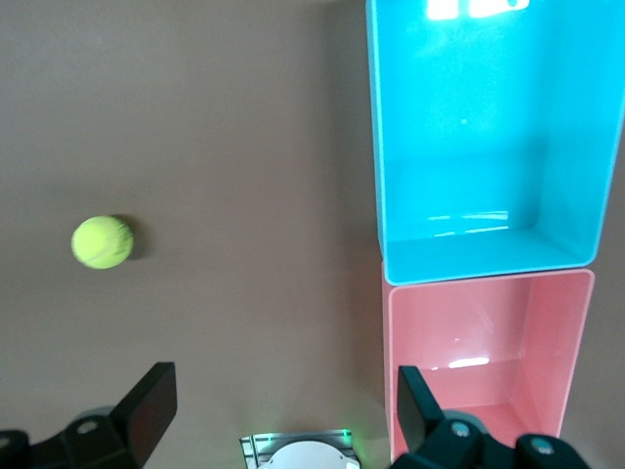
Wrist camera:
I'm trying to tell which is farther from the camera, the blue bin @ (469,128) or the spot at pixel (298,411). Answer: the spot at pixel (298,411)
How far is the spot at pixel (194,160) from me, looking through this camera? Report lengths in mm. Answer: 481 mm
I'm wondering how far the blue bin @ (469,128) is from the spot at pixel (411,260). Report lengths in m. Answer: 0.18 m
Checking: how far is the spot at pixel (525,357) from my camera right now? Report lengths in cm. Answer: 59 cm
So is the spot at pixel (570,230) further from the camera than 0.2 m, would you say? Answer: yep
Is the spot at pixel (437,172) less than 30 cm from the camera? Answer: nope
